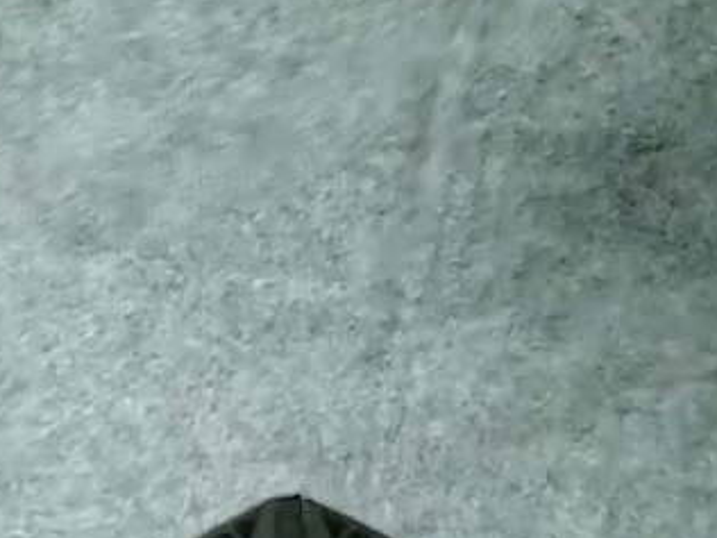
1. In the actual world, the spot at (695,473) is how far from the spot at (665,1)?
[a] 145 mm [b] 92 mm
[b] 92 mm
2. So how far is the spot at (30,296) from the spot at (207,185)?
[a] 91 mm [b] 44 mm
[b] 44 mm
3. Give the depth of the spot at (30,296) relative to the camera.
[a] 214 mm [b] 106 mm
[a] 214 mm
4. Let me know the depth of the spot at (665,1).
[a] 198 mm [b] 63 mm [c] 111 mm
[a] 198 mm
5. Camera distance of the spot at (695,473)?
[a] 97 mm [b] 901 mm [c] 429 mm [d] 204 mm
[d] 204 mm
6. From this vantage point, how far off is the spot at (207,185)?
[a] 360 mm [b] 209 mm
[b] 209 mm
